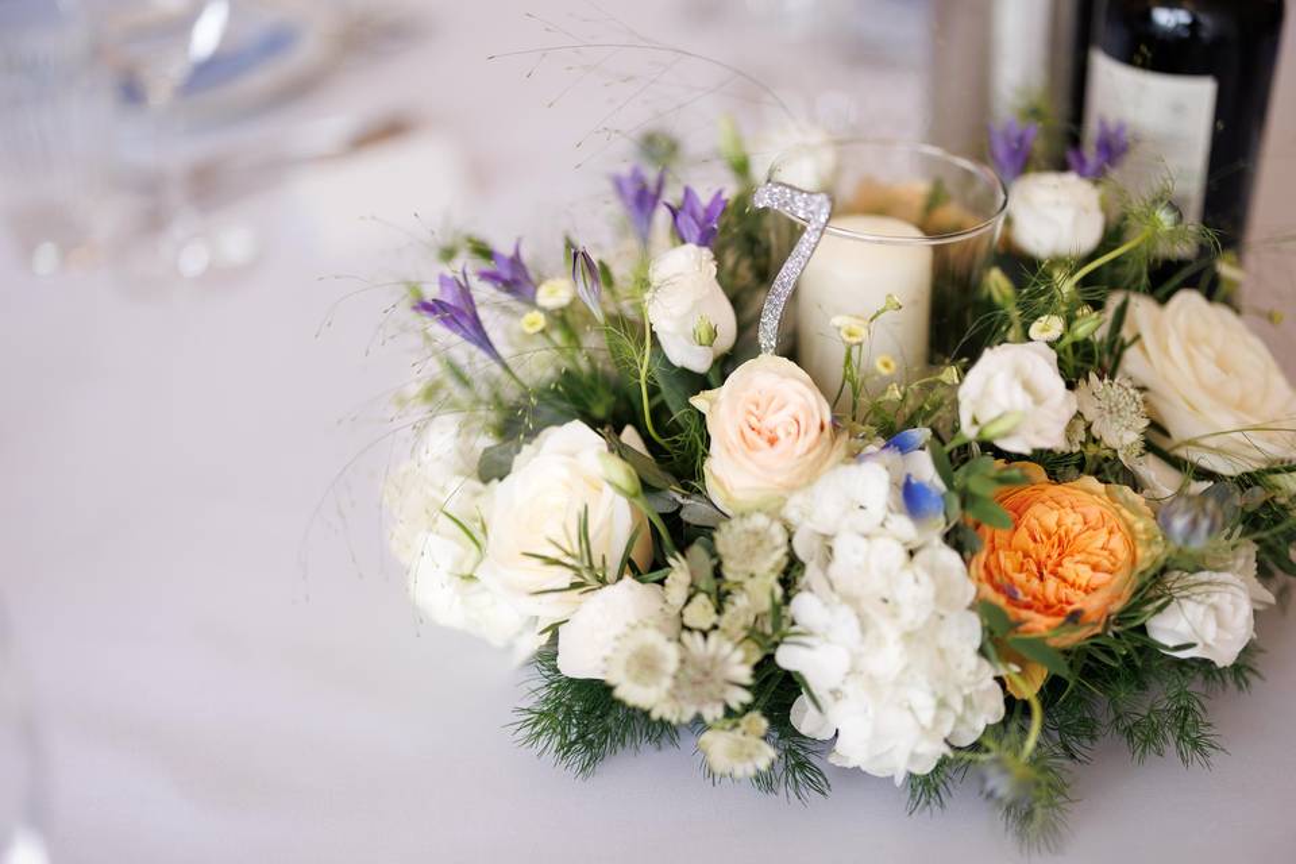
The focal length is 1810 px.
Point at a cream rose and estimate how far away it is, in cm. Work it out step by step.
Position in the image: (555, 523)
Opposite edges: (520, 612), (590, 428)
Size in pixels = sqrt((590 - 520)**2 + (612 - 428)**2) = 197 px
True size ~ 6.8 cm
Distance = focal length * true size / size in pixels = 1810 * 6.8 / 197 = 62.5 cm
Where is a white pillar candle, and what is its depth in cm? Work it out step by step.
Position in the image: (863, 297)
Opposite edges: (826, 394), (897, 219)
Size in pixels = sqrt((897 - 826)**2 + (394 - 219)**2) = 189 px
True size ~ 7.1 cm
Distance = focal length * true size / size in pixels = 1810 * 7.1 / 189 = 68.0 cm
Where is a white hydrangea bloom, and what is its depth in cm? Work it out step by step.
Position in the image: (884, 624)
Opposite edges: (852, 465), (914, 772)
Size in pixels = sqrt((914 - 852)**2 + (772 - 465)**2) = 313 px
True size ~ 10.1 cm
Distance = focal length * true size / size in pixels = 1810 * 10.1 / 313 = 58.4 cm
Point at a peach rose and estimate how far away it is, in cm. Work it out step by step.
Position in the image: (1065, 555)
Opposite edges: (979, 597), (1150, 510)
Size in pixels = sqrt((1150 - 979)**2 + (597 - 510)**2) = 192 px
True size ~ 6.4 cm
Distance = focal length * true size / size in pixels = 1810 * 6.4 / 192 = 60.3 cm
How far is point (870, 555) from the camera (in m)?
0.579
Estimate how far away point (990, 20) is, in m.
0.857
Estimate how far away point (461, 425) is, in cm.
68.5
